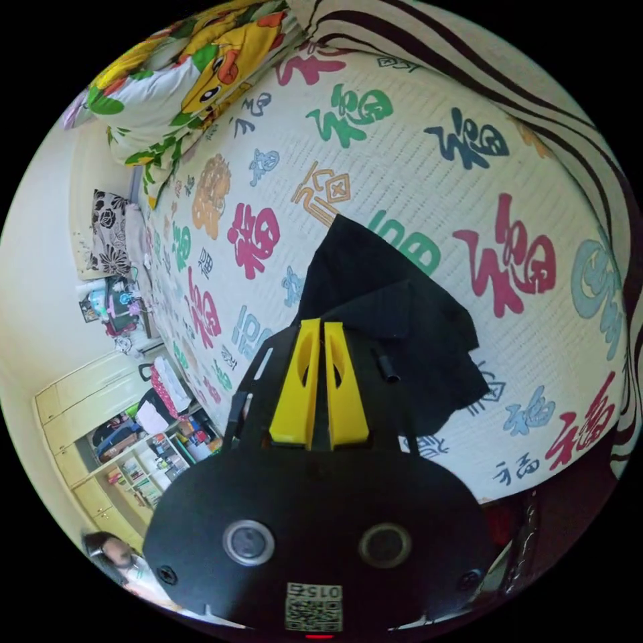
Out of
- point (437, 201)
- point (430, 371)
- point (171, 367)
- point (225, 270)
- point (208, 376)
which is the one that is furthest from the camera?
point (171, 367)

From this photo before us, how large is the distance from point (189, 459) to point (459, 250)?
2.834 m

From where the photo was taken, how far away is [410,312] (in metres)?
0.178

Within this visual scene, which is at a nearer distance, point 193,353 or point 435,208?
point 435,208

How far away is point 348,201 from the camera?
0.180 metres

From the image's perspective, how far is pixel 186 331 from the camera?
0.578 meters

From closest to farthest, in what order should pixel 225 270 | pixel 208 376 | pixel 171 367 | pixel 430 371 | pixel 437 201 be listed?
1. pixel 437 201
2. pixel 430 371
3. pixel 225 270
4. pixel 208 376
5. pixel 171 367

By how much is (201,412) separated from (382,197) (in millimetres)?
2786

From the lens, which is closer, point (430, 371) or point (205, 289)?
point (430, 371)

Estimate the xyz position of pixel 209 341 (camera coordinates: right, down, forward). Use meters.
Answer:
(-0.303, 0.044, 0.467)

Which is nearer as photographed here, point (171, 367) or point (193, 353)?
point (193, 353)

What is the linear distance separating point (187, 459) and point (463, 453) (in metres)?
2.693

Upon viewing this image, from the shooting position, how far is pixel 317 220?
0.675 ft

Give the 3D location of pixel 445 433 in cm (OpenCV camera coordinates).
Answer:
(17.1, 14.7, 19.8)

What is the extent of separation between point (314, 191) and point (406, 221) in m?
0.116

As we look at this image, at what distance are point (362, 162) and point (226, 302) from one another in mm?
336

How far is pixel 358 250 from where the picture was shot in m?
0.192

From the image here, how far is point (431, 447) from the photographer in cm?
21.5

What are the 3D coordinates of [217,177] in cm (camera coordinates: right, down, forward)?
(-20.1, -28.8, 26.8)

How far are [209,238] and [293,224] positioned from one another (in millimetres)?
229

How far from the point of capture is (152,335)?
146.3 centimetres

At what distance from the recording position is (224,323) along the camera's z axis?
38.8 cm

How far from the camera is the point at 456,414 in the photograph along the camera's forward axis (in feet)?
0.604
